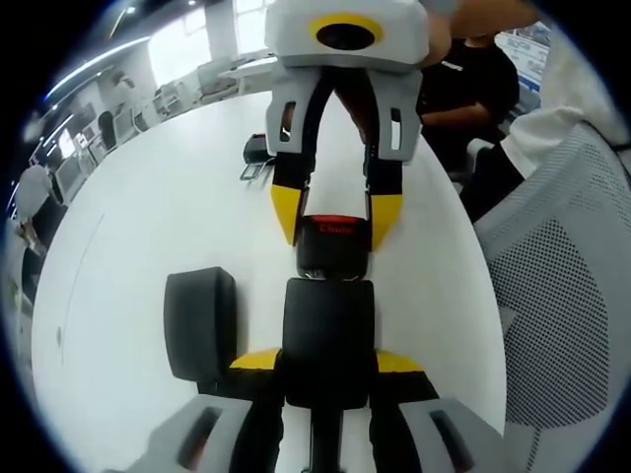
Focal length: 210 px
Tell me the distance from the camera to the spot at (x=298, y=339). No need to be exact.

98 mm

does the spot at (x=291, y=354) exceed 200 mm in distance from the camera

nope

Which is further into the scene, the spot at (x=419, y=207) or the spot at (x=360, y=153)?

the spot at (x=360, y=153)

